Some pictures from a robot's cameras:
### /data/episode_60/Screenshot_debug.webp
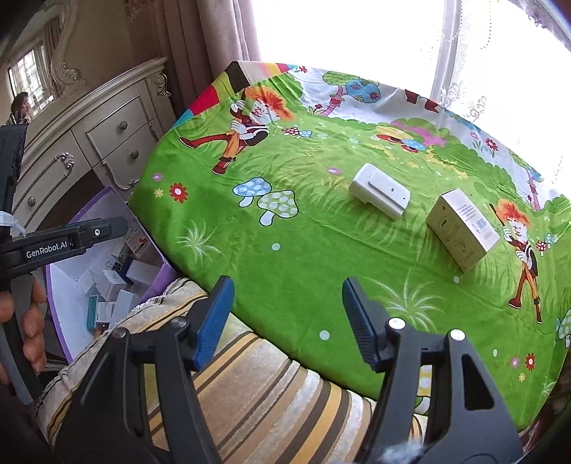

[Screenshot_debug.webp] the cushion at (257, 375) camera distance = 130mm.
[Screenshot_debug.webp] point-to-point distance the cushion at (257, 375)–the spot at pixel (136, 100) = 741mm.
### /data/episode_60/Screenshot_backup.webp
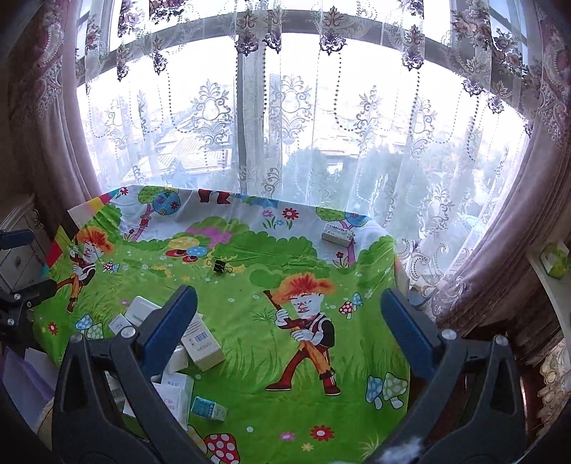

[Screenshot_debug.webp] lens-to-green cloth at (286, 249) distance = 247mm.
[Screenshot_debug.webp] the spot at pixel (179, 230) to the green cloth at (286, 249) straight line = 146mm.
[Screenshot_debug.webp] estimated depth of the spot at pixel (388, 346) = 64mm.
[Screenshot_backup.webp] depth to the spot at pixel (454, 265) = 744mm.
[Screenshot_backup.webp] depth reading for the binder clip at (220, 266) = 462mm.
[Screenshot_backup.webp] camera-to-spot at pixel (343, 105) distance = 467mm.
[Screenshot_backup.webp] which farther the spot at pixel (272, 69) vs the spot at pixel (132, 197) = The spot at pixel (132, 197).
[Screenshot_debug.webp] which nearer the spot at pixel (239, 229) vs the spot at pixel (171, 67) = The spot at pixel (239, 229).
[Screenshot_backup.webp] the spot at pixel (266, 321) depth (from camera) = 377mm.
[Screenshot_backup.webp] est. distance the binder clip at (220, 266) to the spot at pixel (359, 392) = 376mm.
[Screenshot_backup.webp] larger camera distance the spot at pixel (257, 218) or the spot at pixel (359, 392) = The spot at pixel (257, 218).
